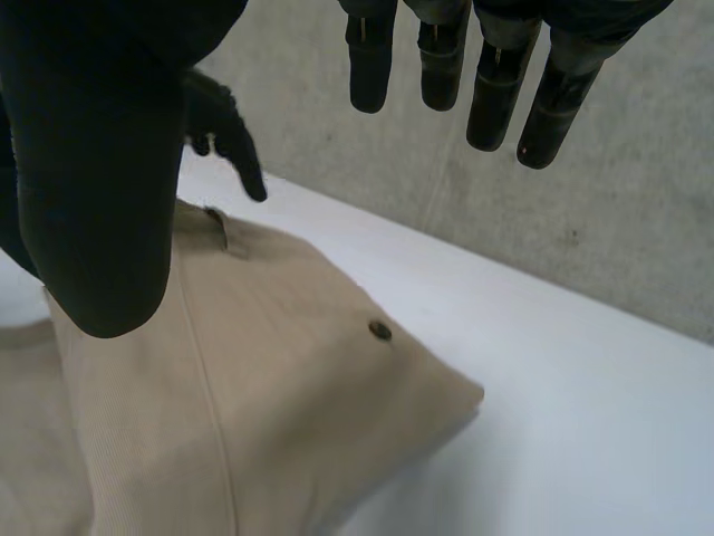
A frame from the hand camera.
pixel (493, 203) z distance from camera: 0.646 m
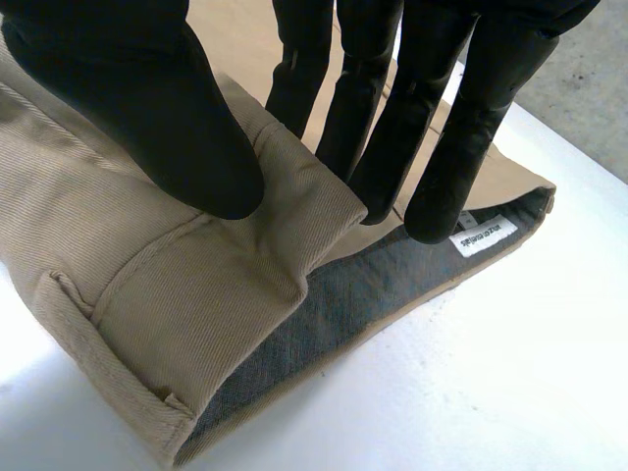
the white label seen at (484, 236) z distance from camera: 0.248 m
